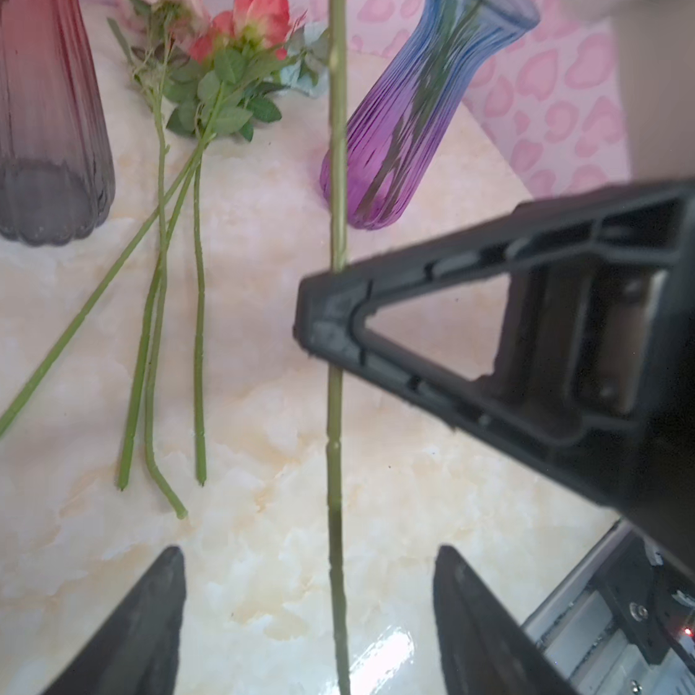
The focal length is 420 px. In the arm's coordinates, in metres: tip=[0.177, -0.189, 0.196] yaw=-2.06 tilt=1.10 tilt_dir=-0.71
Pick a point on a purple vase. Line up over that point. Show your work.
Purple vase: at (468, 26)
Going straight down, the gripper lands at: (170, 610)
Gap right in the image ≈ 0.128 m
Gap up in the image ≈ 0.340 m
Image right, in the arm's axes = (cos(yaw), sin(yaw)) = (cos(-2.06), sin(-2.06)) = (-0.470, -0.883)
Image up, in the arm's axes = (-sin(yaw), cos(yaw)) = (0.883, -0.470)
Move = gap right × image right + gap up × image up = 0.128 × (-0.470, -0.883) + 0.340 × (0.883, -0.470) = (0.240, -0.273) m
Goal = tip + move = (0.177, -0.189) + (0.240, -0.273) = (0.417, -0.462) m
Distance to move = √(0.240² + (-0.273)²) = 0.363 m
Lined up before the move (within 0.02 m)? 0.363 ≥ 0.02, so no
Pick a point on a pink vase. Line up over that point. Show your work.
Pink vase: at (22, 109)
Going straight down, the gripper lands at: (170, 610)
Gap right in the image ≈ -0.135 m
Gap up in the image ≈ 0.220 m
Image right, in the arm's axes = (cos(yaw), sin(yaw)) = (cos(-2.06), sin(-2.06)) = (-0.470, -0.883)
Image up, in the arm's axes = (-sin(yaw), cos(yaw)) = (0.883, -0.470)
Move = gap right × image right + gap up × image up = -0.135 × (-0.470, -0.883) + 0.220 × (0.883, -0.470) = (0.258, 0.016) m
Goal = tip + move = (0.177, -0.189) + (0.258, 0.016) = (0.435, -0.173) m
Distance to move = √(0.258² + 0.016²) = 0.258 m
Lined up before the move (within 0.02 m)? 0.258 ≥ 0.02, so no
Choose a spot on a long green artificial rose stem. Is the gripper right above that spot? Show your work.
Long green artificial rose stem: at (200, 326)
Going straight down, the gripper lands at: (170, 610)
Gap right in the image ≈ -0.009 m (measured parallel to the ground, though from here the point appears right of the landing spot)
Gap up in the image ≈ 0.178 m
Image right, in the arm's axes = (cos(yaw), sin(yaw)) = (cos(-2.06), sin(-2.06)) = (-0.470, -0.883)
Image up, in the arm's axes = (-sin(yaw), cos(yaw)) = (0.883, -0.470)
Move = gap right × image right + gap up × image up = -0.009 × (-0.470, -0.883) + 0.178 × (0.883, -0.470) = (0.161, -0.076) m
Goal = tip + move = (0.177, -0.189) + (0.161, -0.076) = (0.338, -0.265) m
Distance to move = √(0.161² + (-0.076)²) = 0.178 m
Lined up (within 0.02 m)? 0.178 ≥ 0.02, so no
